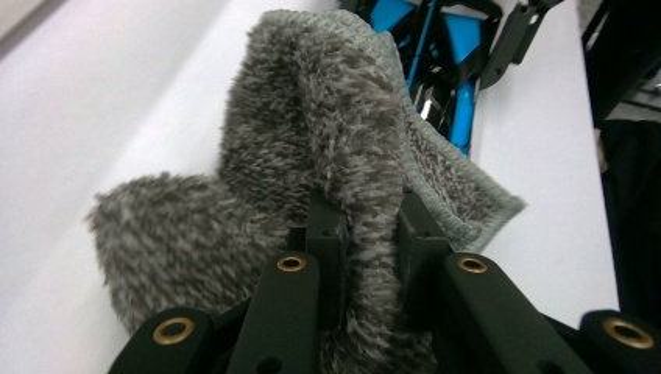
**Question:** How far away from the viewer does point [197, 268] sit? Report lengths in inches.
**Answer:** 3.7 in

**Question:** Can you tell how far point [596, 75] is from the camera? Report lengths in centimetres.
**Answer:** 37.6 cm

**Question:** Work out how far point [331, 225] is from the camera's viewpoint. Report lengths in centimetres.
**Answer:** 7.7 cm

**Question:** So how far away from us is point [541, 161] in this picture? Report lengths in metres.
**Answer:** 0.165 m

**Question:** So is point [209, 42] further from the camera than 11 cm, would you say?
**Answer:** Yep

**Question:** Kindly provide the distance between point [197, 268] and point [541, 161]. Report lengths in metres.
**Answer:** 0.161 m

